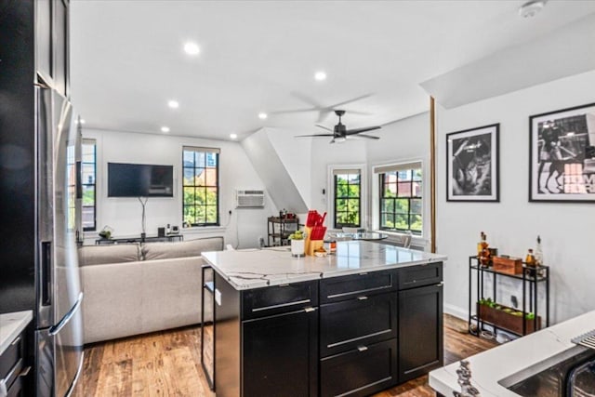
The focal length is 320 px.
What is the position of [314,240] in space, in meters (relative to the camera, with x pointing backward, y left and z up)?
(-2.55, -0.14, -0.34)

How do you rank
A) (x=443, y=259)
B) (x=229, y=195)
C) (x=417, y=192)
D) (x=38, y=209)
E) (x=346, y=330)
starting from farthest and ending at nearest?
(x=229, y=195), (x=417, y=192), (x=443, y=259), (x=346, y=330), (x=38, y=209)

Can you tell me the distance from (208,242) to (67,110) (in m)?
2.26

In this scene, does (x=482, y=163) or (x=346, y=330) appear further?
(x=482, y=163)

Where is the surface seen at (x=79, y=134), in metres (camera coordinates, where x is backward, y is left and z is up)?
(-2.08, 1.44, 0.42)

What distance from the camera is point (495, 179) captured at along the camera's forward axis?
129 inches

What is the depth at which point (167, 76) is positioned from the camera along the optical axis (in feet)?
11.4

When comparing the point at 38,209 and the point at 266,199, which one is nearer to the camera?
the point at 38,209

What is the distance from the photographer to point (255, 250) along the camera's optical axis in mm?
2756

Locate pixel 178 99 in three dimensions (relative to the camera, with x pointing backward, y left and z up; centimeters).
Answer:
(-431, 162, 134)

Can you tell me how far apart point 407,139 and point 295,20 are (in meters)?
3.64

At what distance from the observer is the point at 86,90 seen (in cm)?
394

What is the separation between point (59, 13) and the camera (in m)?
1.82

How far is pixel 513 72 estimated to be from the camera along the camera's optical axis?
2982mm

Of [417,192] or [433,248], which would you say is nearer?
[433,248]

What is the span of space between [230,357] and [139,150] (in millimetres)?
5719

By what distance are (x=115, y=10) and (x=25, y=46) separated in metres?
1.07

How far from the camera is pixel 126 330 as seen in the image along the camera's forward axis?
124 inches

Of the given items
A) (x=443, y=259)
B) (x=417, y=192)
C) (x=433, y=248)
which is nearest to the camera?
(x=443, y=259)

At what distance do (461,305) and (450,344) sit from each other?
2.79ft

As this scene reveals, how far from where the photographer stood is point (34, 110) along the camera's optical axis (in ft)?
4.55

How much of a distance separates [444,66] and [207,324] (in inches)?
145

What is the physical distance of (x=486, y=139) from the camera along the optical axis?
3363mm
